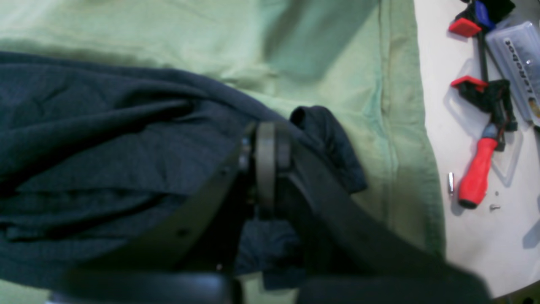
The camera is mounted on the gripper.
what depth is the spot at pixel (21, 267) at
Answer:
~0.141 metres
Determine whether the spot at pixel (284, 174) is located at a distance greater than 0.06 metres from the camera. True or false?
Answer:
true
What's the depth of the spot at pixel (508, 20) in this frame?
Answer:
~0.260 metres
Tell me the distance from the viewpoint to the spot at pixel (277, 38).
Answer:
~0.203 metres
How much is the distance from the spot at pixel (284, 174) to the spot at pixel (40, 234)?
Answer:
~0.168 metres
